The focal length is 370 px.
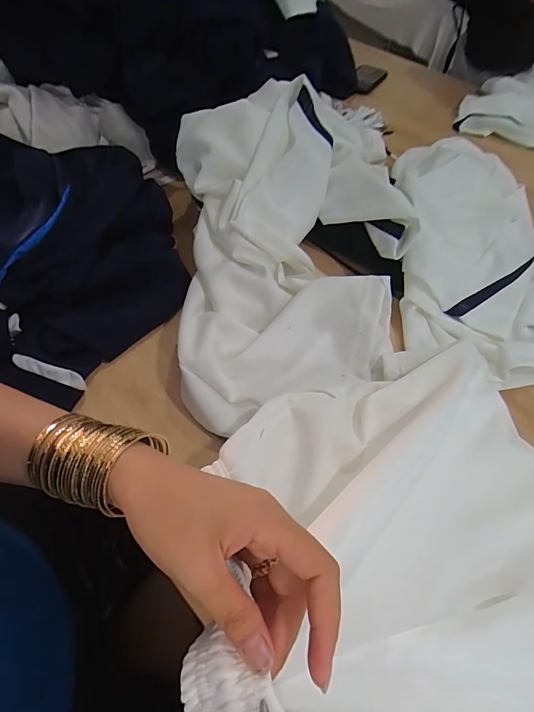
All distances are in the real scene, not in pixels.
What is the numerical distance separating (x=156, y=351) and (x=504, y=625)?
0.399 metres

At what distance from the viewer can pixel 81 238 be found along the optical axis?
44.0cm

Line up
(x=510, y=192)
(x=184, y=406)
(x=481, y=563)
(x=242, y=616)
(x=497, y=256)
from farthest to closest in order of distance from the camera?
(x=510, y=192) > (x=497, y=256) > (x=184, y=406) > (x=481, y=563) > (x=242, y=616)

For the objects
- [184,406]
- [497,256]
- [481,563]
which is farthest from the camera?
[497,256]

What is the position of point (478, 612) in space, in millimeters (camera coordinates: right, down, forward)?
(152, 184, 269)

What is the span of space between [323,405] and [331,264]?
0.886 feet

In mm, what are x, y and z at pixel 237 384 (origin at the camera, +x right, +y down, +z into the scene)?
(-32, 30, 404)

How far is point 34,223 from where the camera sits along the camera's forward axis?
406mm

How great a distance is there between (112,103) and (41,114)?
4.92 inches

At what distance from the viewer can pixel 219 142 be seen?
18.63 inches

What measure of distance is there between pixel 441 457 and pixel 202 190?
0.421 meters

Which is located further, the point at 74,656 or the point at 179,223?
the point at 179,223

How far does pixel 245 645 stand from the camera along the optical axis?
17.4cm

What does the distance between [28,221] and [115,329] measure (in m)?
0.150

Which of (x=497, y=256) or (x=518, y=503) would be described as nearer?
(x=518, y=503)

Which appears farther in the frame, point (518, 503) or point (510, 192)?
point (510, 192)

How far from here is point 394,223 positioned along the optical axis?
18.47 inches

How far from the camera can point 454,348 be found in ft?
1.280

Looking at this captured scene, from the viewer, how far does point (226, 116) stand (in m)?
0.481

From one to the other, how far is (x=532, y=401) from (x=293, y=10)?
0.684m

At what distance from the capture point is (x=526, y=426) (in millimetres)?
408

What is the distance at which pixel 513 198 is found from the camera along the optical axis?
57.9 cm

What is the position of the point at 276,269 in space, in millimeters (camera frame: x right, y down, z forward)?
(12, -113, 489)
